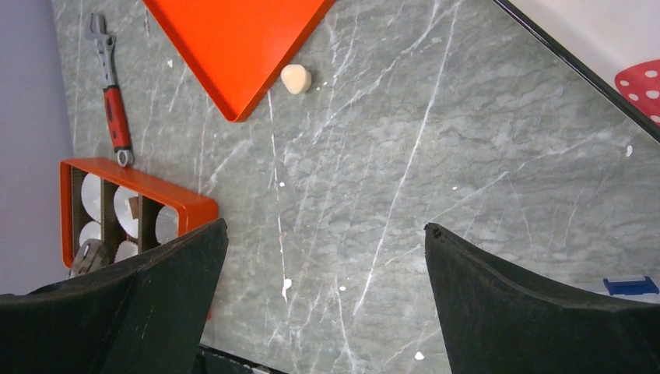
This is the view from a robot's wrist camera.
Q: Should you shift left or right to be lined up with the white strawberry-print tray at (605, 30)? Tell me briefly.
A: Right for the white strawberry-print tray.
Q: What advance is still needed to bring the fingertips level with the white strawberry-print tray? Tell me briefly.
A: 6.5 inches forward.
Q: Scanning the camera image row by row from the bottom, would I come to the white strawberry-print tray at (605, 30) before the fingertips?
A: No.
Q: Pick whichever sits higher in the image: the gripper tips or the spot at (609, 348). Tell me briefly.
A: In the image, the gripper tips appear higher than the spot at (609, 348).
